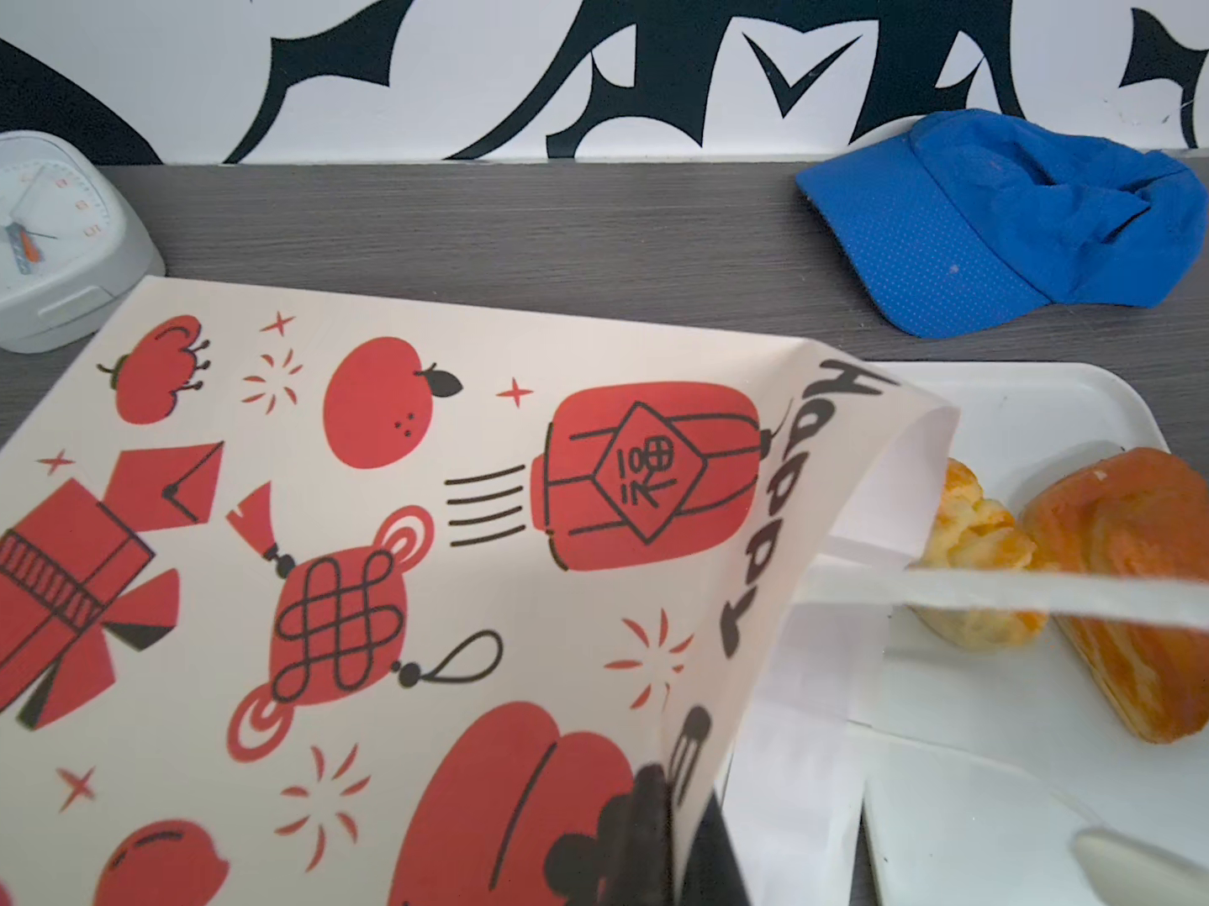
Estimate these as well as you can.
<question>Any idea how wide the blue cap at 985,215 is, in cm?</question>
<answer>14.0 centimeters</answer>
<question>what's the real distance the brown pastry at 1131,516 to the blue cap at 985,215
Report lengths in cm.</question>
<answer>19.1 centimeters</answer>
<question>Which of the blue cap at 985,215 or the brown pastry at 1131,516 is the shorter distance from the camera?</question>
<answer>The brown pastry</answer>
